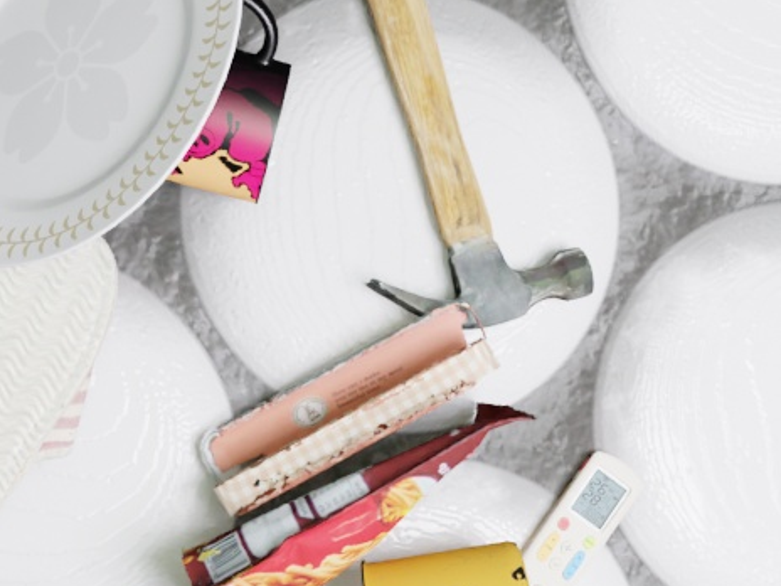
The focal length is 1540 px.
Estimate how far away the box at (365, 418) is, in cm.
90.6
